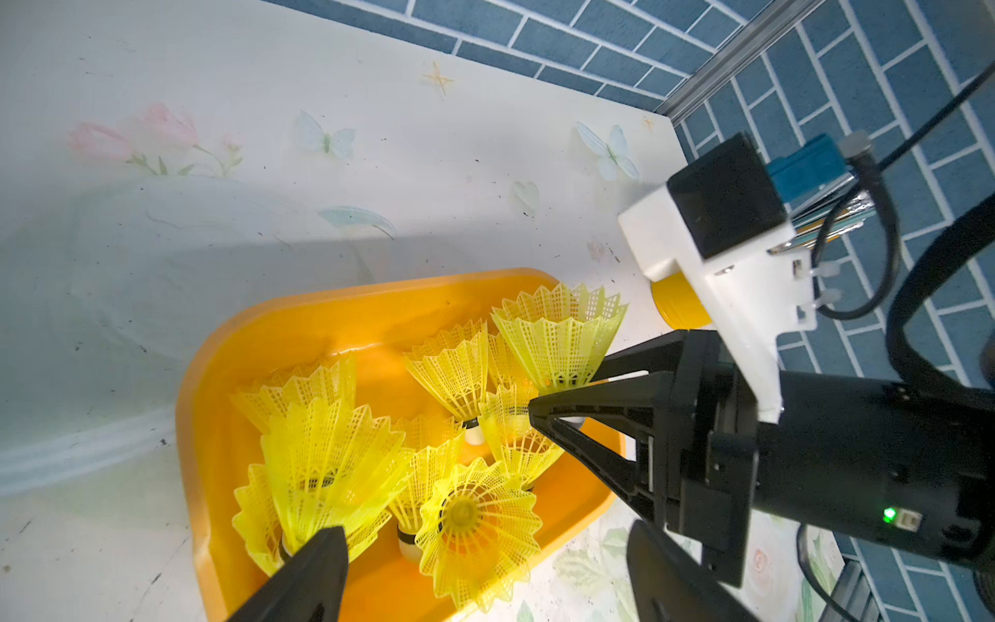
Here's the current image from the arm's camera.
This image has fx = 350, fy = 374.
Input: Determine whether the orange box at pixel 371,320 is within 25 cm of the end-effector fingertips.
[A] Yes [B] No
Output: A
Input: Robot, how far are your fingertips from the neon-yellow shuttlecock at pixel 474,538?
[A] 26 cm [B] 12 cm
Output: B
